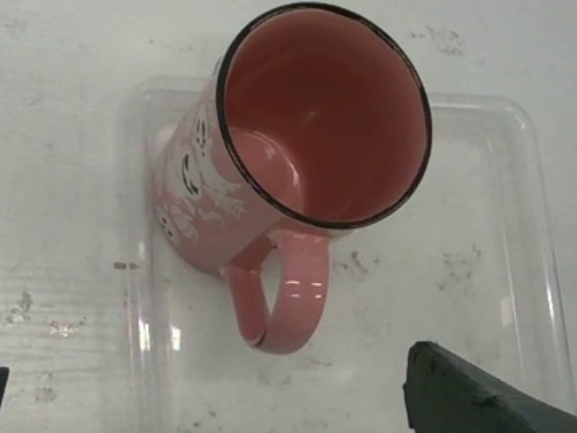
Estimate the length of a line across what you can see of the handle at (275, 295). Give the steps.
True span ~ 4.5 cm
Edge pixels: (275, 230), (275, 353)
Span in the image = 353 - 230 = 123 px
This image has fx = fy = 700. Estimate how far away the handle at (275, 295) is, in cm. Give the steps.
Depth = focal length * true span / span in the image = 700 * 4.5 / 123 = 25.6 cm
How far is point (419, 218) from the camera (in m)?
0.40
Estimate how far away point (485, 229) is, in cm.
41.2
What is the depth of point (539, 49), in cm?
45.1
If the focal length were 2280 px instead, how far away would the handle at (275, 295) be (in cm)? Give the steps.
Depth = focal length * true span / span in the image = 2280 * 4.5 / 123 = 83.4 cm
